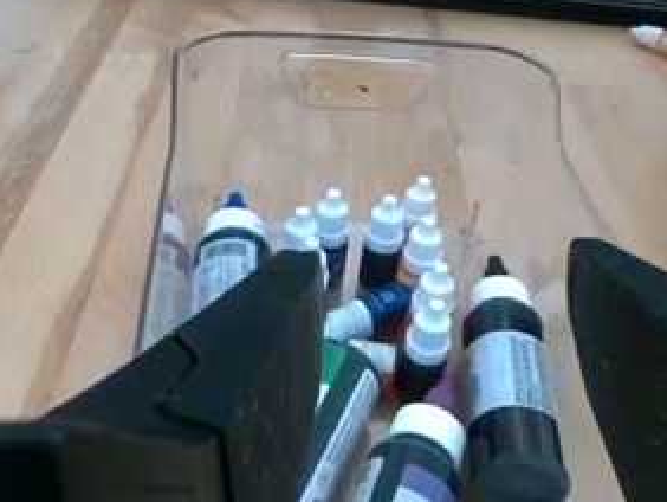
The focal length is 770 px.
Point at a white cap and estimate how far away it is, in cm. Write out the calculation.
Location: (422, 417)
Edges: (395, 414), (465, 443)
Span in pixels = √((465 - 395)² + (443 - 414)²) = 76 px
Physical span ≈ 2.5 cm
Distance = focal length · physical span / span in pixels = 770 · 2.5 / 76 = 25.3 cm
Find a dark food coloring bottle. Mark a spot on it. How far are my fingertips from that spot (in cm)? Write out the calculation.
Where the fingertips would meet: pixel (448, 271), depth ≈ 10.9 cm
Dark food coloring bottle: pixel (521, 479), depth ≈ 25.0 cm
Ahead = object depth - fingertip depth = 25.0 - 10.9 = 14.1 cm
Right of the fingertips ≈ 3.8 cm
Down from the fingertips ≈ 9.2 cm
Total distance = √(ahead² + right² + down²) = √(14.1² + 3.8² + 9.2²) = 17.3 cm
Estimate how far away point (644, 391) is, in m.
0.083
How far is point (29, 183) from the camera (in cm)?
39.2
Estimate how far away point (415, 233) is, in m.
0.333
